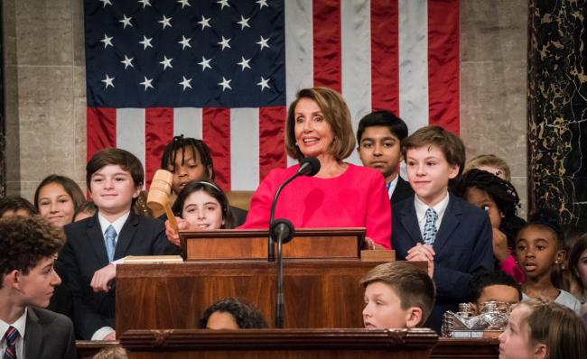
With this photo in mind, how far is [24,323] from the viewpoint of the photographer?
9.58 m

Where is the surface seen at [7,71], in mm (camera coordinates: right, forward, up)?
(-2373, 18437, 896)

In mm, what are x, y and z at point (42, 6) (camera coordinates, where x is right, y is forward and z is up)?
(-2107, 18672, 1454)

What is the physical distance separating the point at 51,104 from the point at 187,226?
23.4 feet

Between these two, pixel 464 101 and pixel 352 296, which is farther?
pixel 464 101

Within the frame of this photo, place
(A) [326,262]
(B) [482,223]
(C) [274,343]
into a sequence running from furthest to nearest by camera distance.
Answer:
1. (B) [482,223]
2. (A) [326,262]
3. (C) [274,343]

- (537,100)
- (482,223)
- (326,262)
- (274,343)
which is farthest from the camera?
(537,100)

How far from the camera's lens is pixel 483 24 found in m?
18.7

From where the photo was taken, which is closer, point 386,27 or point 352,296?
point 352,296

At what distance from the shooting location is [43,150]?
1847 cm

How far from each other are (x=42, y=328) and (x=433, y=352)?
5.56 ft

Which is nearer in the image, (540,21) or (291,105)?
(291,105)

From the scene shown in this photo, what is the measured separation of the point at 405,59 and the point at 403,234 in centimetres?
695

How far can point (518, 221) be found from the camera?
13.7m

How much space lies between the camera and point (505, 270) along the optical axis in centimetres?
1278

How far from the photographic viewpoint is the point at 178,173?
14.5m

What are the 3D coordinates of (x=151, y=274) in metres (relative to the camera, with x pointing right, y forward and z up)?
(-0.60, 9.36, -0.40)

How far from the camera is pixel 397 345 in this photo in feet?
22.2

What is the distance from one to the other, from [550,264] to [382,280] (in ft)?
14.2

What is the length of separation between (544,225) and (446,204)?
5.65 feet

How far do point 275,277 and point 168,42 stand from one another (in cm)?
948

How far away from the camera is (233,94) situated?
60.6 ft

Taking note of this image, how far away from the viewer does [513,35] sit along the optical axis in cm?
1861
